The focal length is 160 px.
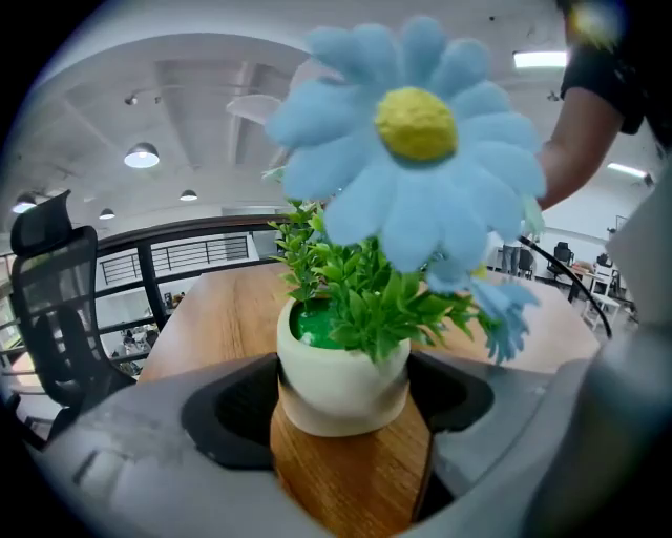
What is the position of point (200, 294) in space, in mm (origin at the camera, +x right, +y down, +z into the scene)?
(-361, 59, 328)

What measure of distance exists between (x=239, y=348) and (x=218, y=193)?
21.135ft

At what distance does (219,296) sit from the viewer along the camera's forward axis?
0.320 metres

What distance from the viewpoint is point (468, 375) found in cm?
5.7

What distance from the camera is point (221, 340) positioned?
0.178 metres

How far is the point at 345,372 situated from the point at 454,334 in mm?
197

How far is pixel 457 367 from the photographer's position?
0.215 ft

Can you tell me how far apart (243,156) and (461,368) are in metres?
6.348

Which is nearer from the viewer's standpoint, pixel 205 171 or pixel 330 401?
pixel 330 401

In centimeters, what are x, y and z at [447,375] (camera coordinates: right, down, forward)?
(5.6, 5.4, 6.5)

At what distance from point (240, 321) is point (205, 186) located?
6.380 meters

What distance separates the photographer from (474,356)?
0.143 m

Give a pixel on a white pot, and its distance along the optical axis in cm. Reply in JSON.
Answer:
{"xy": [342, 384], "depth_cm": 7.9}

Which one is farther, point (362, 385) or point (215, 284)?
point (215, 284)

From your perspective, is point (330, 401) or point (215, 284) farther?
point (215, 284)

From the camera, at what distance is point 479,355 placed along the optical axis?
143mm

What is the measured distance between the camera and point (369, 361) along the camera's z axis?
0.263 ft

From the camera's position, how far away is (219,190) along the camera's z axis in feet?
14.169
